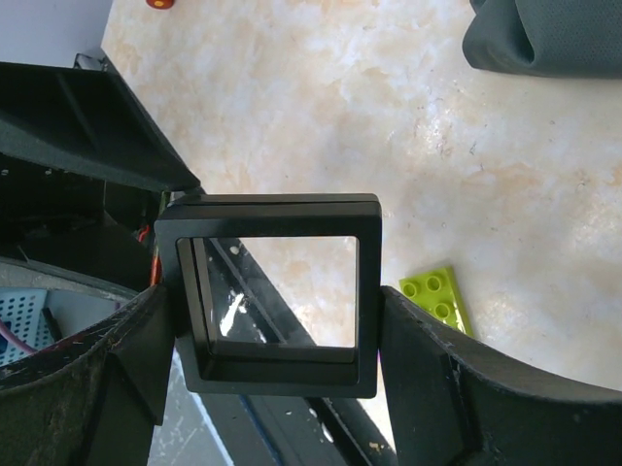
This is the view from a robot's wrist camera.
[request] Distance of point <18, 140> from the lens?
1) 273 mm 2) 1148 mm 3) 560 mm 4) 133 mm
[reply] 4
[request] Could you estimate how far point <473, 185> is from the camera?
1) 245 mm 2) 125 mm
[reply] 1
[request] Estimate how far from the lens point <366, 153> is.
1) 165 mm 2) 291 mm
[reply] 2
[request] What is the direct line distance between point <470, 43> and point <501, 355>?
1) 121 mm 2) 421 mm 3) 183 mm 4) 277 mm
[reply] 3
